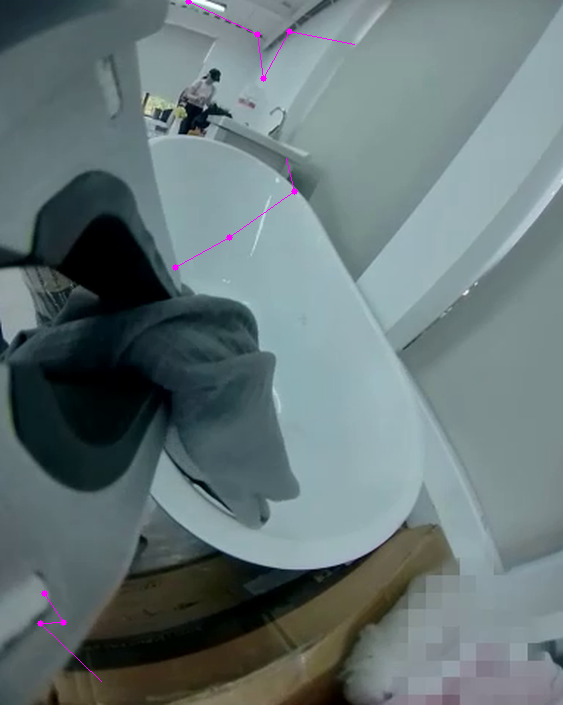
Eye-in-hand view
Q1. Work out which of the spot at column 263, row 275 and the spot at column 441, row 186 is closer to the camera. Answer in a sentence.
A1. Of the spot at column 263, row 275 and the spot at column 441, row 186, the lower depth value goes to the spot at column 441, row 186.

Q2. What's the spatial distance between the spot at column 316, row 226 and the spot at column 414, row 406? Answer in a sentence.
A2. The distance from the spot at column 316, row 226 to the spot at column 414, row 406 is 77.1 centimeters.

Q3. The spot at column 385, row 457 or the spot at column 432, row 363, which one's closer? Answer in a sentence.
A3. Between the spot at column 432, row 363 and the spot at column 385, row 457, the one that comes first in depth is the spot at column 385, row 457.

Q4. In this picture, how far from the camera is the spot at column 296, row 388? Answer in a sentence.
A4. In camera coordinates, the spot at column 296, row 388 has a depth of 77.6 centimeters.

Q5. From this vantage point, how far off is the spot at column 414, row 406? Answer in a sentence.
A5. The photo places the spot at column 414, row 406 at a depth of 46.9 centimeters.

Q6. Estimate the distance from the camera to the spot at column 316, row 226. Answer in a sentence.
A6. The camera is separated from the spot at column 316, row 226 by 83.7 centimeters.

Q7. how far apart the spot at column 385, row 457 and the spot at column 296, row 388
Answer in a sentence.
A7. The spot at column 385, row 457 and the spot at column 296, row 388 are 40.1 centimeters apart.

